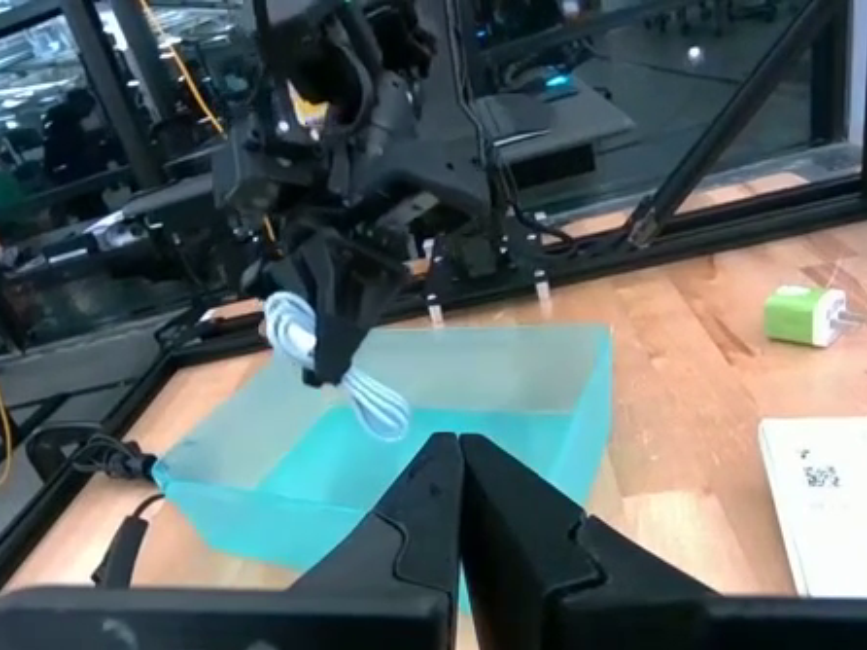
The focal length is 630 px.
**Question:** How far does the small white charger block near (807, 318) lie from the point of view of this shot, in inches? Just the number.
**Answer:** 16.3

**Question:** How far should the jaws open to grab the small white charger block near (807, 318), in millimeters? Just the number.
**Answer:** 38

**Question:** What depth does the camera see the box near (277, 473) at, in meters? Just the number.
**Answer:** 0.473

